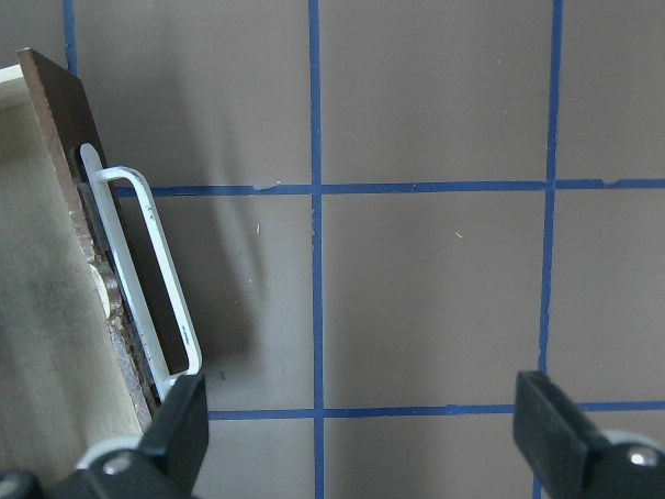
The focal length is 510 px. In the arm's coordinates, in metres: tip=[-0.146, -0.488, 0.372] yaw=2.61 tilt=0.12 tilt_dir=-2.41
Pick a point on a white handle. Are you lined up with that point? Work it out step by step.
White handle: pixel (100, 176)
Where the gripper would land: (329, 267)
Error right in the picture ≈ -0.161 m
Error up in the picture ≈ 0.082 m
Picture right, in the arm's axes = (cos(yaw), sin(yaw)) = (cos(2.61), sin(2.61)) = (-0.862, 0.507)
Picture up, in the arm's axes = (-sin(yaw), cos(yaw)) = (-0.507, -0.862)
Move = error right · picture right + error up · picture up = -0.161 · (-0.862, 0.507) + 0.082 · (-0.507, -0.862) = (0.097, -0.152) m
Goal = tip + move = (-0.146, -0.488) + (0.097, -0.152) = (-0.049, -0.640) m
Length of the move = √(0.097² + (-0.152)²) = 0.180 m
Lined up (within 0.02 m)? 0.180 ≥ 0.02, so no
